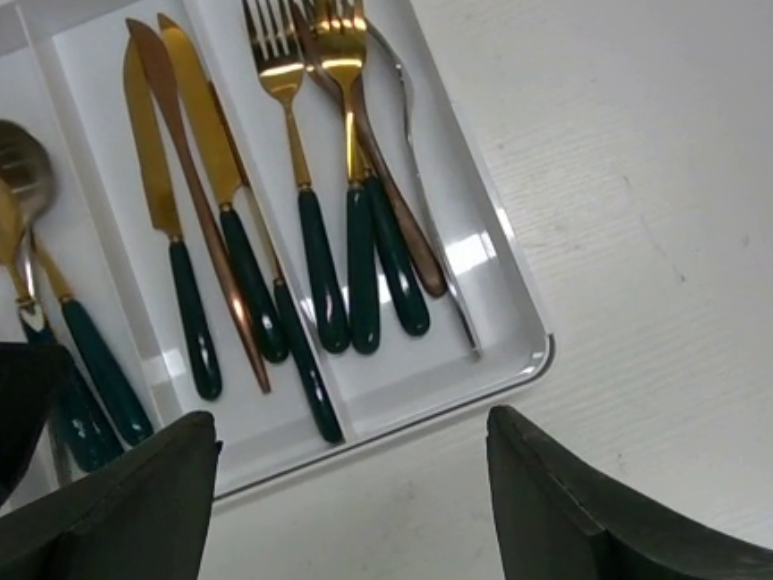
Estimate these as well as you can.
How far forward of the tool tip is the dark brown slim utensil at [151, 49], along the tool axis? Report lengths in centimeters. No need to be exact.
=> 27 centimeters.
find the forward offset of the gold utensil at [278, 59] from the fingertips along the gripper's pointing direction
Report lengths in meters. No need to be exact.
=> 0.26 meters.
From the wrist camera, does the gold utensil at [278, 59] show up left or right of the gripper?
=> Left.
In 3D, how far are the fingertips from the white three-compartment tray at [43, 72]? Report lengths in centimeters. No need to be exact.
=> 32 centimeters.
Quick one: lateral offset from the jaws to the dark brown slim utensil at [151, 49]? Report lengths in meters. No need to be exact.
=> Left: 0.11 meters.
